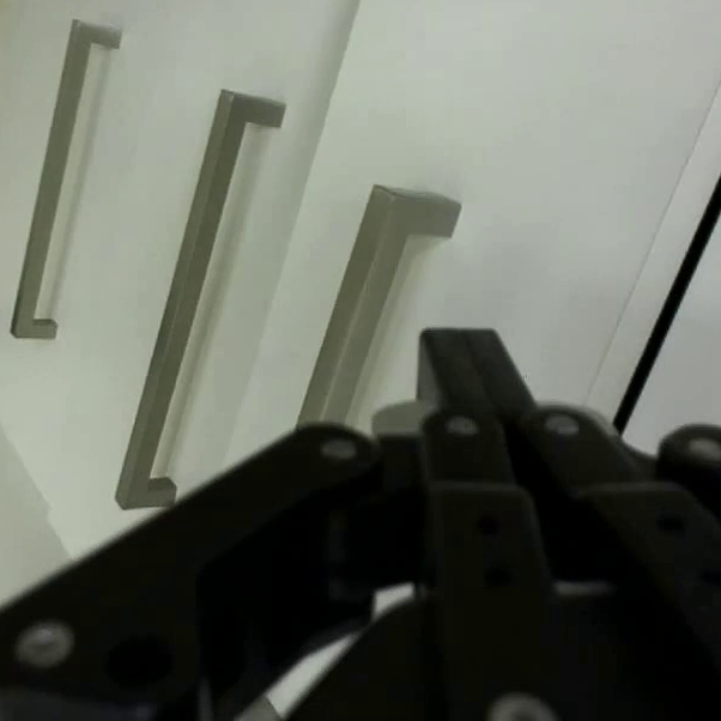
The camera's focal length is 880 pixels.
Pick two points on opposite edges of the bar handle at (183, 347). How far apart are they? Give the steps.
Actual span ≈ 24.1 cm
Edge pixels: (140, 506), (254, 95)
Span in the image = sqrt((254 - 140)^2 + (506 - 95)^2) = 427 px
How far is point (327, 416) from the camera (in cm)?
32.9
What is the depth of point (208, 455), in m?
0.484
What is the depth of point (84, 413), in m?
0.646
